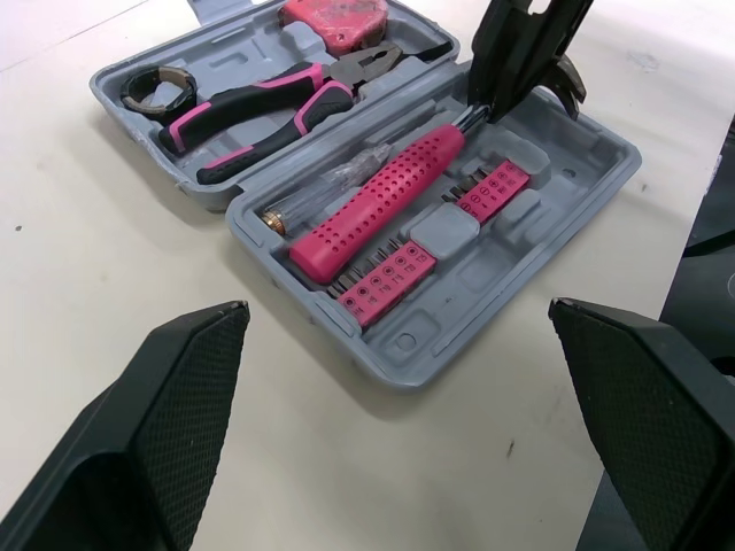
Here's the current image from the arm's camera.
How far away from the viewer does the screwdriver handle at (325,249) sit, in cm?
Around 19.4 cm.

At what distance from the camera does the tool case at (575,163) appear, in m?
Around 0.251 m.

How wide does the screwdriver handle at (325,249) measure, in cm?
Around 1.9 cm.

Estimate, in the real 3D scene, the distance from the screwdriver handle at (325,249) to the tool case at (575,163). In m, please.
Around 0.156 m.

